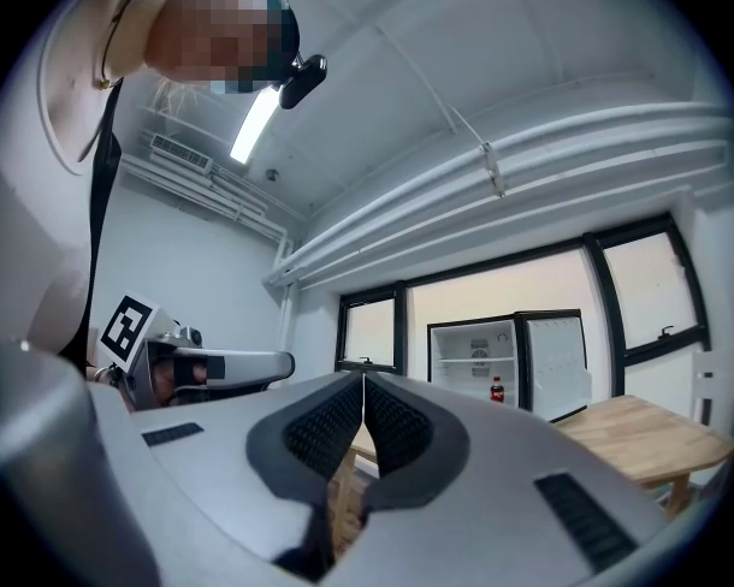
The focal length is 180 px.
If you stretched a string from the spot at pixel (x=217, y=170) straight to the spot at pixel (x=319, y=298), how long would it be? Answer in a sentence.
The vector from the spot at pixel (x=217, y=170) to the spot at pixel (x=319, y=298) has a length of 2.36 meters.
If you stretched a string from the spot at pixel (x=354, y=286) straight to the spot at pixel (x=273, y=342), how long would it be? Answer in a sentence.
The vector from the spot at pixel (x=354, y=286) to the spot at pixel (x=273, y=342) has a length of 1.53 meters.
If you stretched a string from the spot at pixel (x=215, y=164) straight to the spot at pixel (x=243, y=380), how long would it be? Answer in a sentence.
The vector from the spot at pixel (x=215, y=164) to the spot at pixel (x=243, y=380) has a length of 3.22 meters.
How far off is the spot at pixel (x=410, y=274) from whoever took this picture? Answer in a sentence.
The depth of the spot at pixel (x=410, y=274) is 1.65 meters.
